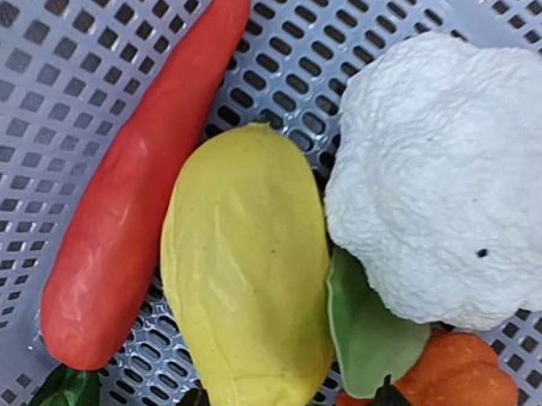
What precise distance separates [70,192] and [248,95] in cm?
8.8

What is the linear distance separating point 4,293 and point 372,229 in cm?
16.3

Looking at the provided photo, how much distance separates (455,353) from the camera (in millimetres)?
129

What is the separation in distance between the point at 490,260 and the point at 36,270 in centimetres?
18.9

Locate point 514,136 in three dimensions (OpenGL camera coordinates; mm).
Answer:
(71, 19, -103)

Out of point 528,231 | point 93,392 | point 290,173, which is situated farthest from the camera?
point 93,392

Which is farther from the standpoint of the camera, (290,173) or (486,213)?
(290,173)

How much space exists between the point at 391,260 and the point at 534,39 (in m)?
0.125

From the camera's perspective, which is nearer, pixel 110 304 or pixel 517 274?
pixel 517 274

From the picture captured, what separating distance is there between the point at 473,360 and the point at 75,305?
0.489 feet

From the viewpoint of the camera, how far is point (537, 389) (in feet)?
0.441

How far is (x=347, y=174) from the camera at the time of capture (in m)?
0.135

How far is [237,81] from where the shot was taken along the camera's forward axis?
171mm

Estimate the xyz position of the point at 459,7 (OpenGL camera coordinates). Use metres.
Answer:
(0.088, 0.091, -0.160)

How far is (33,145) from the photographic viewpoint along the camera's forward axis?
0.127 m

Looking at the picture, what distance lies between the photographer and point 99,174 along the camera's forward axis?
5.70 inches

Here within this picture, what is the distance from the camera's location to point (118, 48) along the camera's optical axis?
133 mm

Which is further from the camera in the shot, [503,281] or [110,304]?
[110,304]

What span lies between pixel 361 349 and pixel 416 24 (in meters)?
0.142

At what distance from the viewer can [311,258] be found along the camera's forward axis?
0.445 feet

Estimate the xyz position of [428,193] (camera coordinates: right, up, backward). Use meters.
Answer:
(0.045, 0.003, -0.111)

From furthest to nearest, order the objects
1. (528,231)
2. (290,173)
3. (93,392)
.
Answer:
(93,392) → (290,173) → (528,231)

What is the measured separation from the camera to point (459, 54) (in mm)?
120
